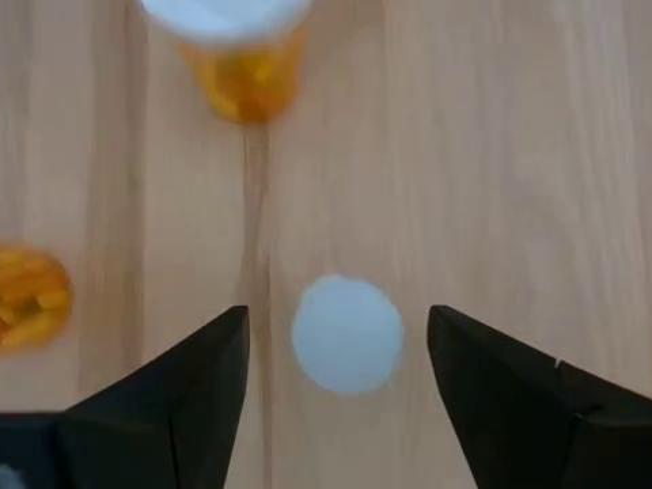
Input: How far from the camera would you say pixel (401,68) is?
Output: 0.173 m
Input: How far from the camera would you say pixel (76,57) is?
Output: 0.168 m
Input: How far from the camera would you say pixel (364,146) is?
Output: 0.169 m
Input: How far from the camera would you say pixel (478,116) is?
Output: 0.173 m
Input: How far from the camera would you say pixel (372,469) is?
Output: 0.157 m
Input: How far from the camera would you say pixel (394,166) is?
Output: 0.169 m
